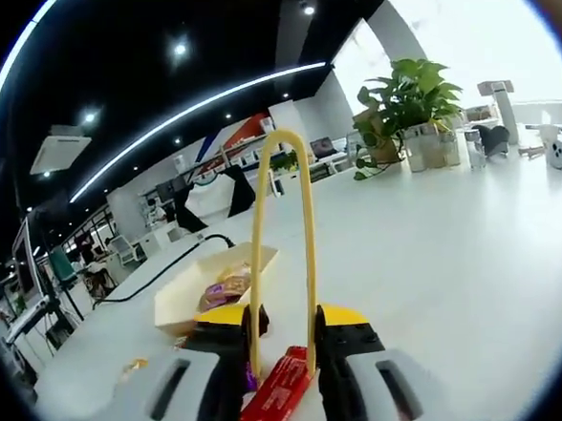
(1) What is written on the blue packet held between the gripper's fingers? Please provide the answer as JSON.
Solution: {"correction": "The packet between the gripper's fingers is red, not blue.", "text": null, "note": "No writing on it can be clearly read."}
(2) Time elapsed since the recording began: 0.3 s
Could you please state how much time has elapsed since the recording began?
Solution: 0.3 s
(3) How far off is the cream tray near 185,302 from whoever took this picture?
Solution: about 0.9 feet
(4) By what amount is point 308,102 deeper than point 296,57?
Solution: about 5.6 feet
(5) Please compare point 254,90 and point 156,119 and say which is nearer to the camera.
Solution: point 156,119
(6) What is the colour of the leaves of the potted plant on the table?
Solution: Green
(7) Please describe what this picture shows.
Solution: The picture shows a wrist or gripper camera's view of a white table in an office-like room, with a gripper positioned around a red object, an open box containing packaged items, and a leafy plant further back.
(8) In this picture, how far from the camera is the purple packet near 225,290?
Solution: about 0.8 feet
